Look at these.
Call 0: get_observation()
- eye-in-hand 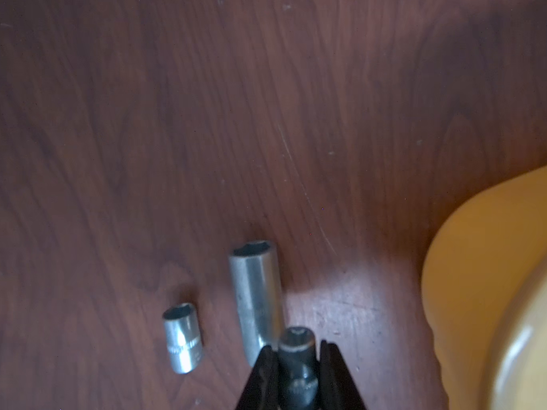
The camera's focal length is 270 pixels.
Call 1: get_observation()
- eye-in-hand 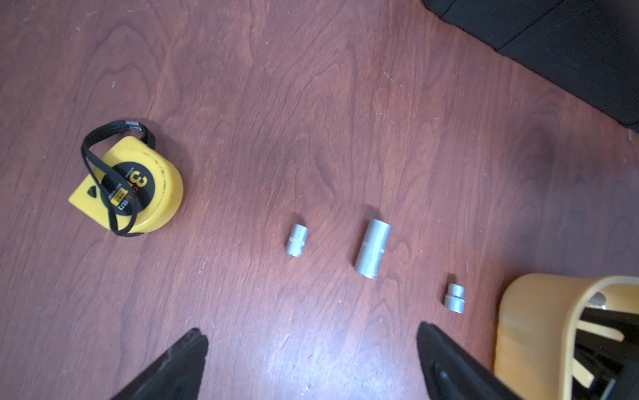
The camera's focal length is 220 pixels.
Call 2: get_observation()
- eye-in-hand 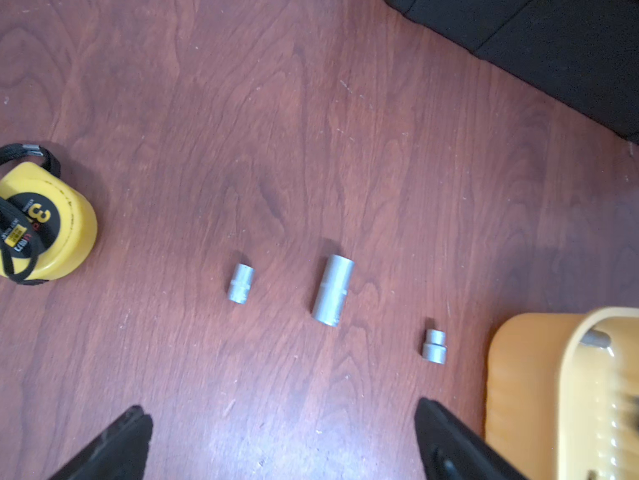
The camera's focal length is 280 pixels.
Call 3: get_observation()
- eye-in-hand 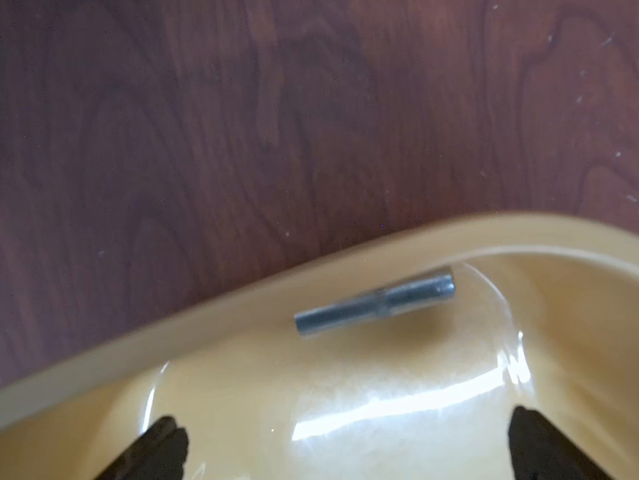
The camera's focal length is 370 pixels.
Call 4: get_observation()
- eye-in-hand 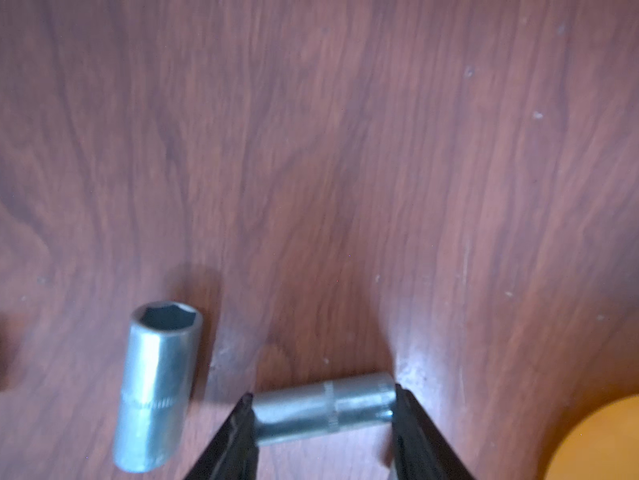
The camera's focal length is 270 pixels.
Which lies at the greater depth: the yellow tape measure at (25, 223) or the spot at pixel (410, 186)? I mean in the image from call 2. spot at pixel (410, 186)
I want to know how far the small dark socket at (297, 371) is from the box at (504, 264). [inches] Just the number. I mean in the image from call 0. 2.6
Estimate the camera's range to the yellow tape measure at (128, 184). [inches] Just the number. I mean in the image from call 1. 5.7
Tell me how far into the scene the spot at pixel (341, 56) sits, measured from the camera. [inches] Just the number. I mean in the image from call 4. 3.2
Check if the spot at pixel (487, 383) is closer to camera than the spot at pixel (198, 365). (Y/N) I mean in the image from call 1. Y
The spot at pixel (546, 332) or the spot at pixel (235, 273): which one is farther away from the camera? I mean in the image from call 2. spot at pixel (546, 332)
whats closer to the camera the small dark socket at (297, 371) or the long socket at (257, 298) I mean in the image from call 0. small dark socket
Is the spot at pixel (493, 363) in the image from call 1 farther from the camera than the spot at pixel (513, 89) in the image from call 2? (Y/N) N
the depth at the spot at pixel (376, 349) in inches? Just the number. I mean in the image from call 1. 8.0
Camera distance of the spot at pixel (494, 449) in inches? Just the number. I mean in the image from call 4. 4.1
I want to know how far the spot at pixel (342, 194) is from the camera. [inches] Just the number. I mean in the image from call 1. 8.0
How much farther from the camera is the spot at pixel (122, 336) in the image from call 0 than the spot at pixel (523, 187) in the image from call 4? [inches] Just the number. 2.0
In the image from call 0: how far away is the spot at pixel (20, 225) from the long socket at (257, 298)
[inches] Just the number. 4.4
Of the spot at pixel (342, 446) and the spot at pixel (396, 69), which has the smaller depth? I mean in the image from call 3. spot at pixel (396, 69)
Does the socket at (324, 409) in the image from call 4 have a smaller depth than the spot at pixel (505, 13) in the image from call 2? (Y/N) Y
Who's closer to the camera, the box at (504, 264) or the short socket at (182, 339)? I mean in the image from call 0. box
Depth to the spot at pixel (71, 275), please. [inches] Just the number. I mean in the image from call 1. 6.5
